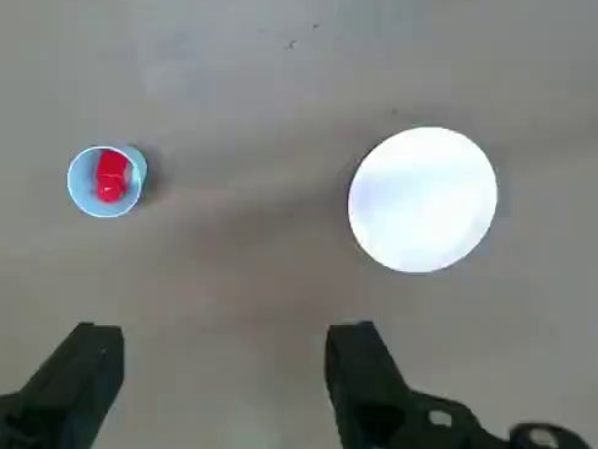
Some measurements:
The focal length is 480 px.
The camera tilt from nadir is 19°.
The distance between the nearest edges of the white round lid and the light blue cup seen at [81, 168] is 0.24 m.
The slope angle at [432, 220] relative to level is 2°.
